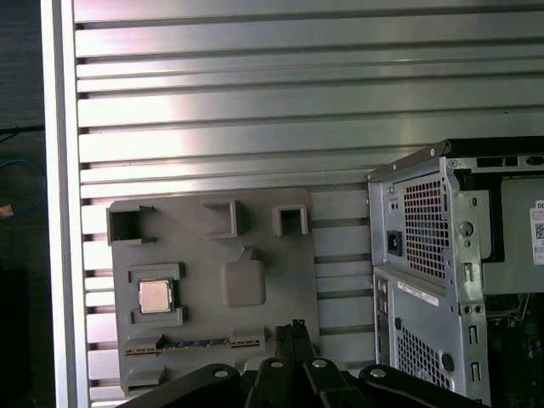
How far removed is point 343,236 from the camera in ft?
1.237

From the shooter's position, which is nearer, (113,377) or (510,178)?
(510,178)

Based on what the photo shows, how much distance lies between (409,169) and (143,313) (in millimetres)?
294

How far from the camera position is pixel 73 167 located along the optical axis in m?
0.372

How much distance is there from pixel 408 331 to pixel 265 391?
229mm

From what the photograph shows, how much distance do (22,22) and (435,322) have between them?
1641mm

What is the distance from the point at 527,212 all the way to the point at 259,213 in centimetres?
23.6

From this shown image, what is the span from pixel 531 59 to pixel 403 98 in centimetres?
16.1

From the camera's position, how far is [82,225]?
1.220 ft

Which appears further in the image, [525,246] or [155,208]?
[155,208]

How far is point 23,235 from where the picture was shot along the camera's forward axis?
1208 mm

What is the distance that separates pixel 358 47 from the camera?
1.262 feet

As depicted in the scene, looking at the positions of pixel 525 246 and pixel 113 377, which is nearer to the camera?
pixel 525 246

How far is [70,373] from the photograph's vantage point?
365 millimetres

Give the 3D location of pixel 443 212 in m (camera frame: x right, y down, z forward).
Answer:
(0.110, 0.002, 0.216)

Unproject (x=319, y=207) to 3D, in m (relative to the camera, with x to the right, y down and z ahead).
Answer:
(0.052, 0.000, 0.377)

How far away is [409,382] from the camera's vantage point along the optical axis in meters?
0.099

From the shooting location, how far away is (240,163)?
0.377 meters

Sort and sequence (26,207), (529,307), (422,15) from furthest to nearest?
(26,207) > (422,15) > (529,307)

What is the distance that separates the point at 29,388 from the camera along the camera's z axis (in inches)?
46.22

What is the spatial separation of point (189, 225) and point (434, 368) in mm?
261

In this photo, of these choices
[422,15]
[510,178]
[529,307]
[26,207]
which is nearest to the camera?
[510,178]

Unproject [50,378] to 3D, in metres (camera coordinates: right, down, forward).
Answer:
(-0.788, 0.606, 1.181)
